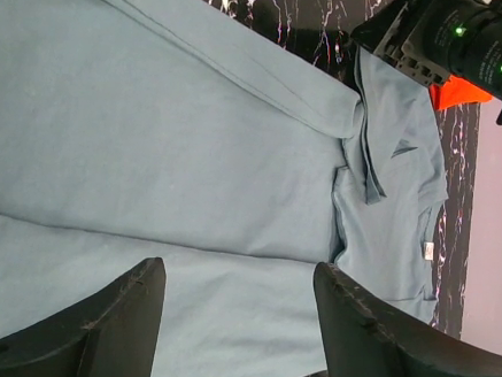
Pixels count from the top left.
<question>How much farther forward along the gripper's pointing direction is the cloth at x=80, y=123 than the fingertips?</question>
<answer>0.147 m</answer>
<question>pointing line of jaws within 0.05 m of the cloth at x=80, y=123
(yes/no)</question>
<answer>no</answer>
